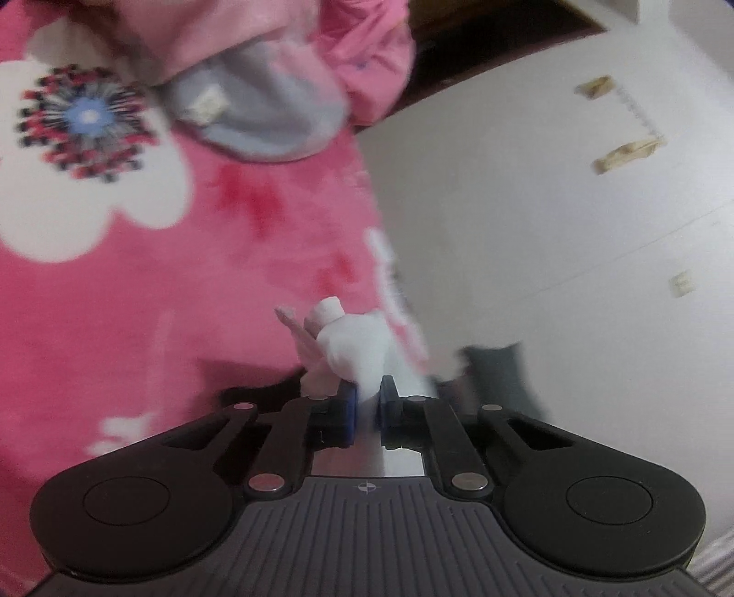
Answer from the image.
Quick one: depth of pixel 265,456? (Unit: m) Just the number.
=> 0.067
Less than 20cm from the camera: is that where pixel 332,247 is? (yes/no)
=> no
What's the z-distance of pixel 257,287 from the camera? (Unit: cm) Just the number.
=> 28.0
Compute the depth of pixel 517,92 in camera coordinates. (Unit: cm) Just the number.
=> 134.2
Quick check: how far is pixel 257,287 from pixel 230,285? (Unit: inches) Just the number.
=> 1.3
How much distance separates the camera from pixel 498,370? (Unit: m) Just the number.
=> 0.345
